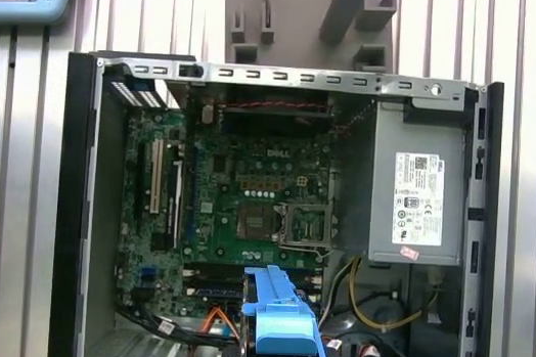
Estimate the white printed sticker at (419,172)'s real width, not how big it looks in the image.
~4.2 centimeters
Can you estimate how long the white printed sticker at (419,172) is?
~7.7 centimeters
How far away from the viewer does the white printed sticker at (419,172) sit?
~34.5 centimeters
